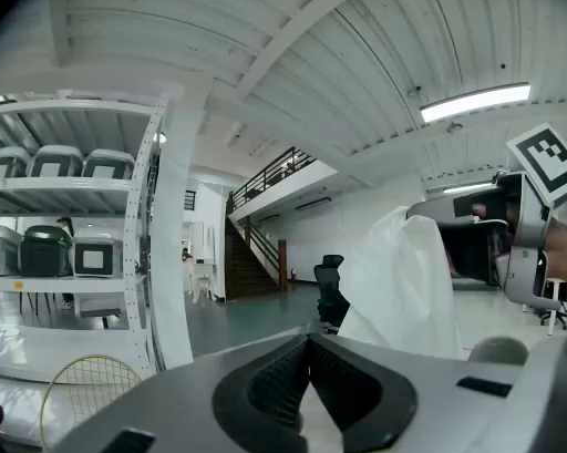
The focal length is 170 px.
nearest pick (the surface at x=253, y=273, the surface at x=322, y=179):
the surface at x=322, y=179
lens-to-surface at x=347, y=208 distance:
13.4 ft
viewer distance to the surface at x=267, y=308:
8.3 ft
range the surface at x=207, y=273 to the surface at x=322, y=179:
9.7 ft
the surface at x=336, y=155 compared to the surface at x=207, y=273, nearer:
the surface at x=336, y=155
depth of the surface at x=308, y=186:
11.8 ft
estimated 3D distance, the surface at x=347, y=208 to the surface at x=308, y=186:
4.1 ft
